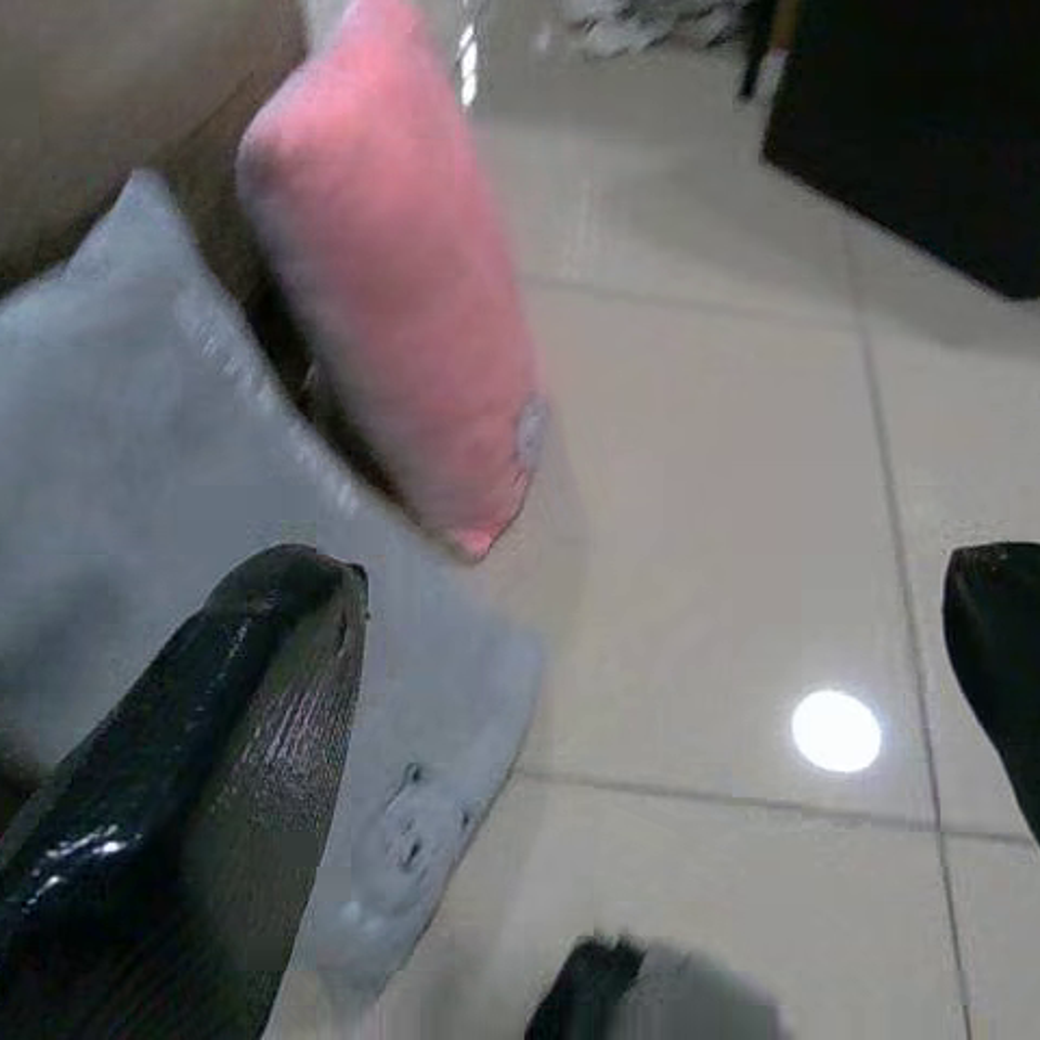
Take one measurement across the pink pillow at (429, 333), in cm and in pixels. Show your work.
Physical size ≈ 34.4 cm
Opposite edges: (310, 60), (510, 517)
Size in the image = sqrt((510 - 310)^2 + (517 - 60)^2) = 499 px
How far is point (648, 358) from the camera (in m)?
0.87
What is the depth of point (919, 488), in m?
0.80
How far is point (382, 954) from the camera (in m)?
0.49
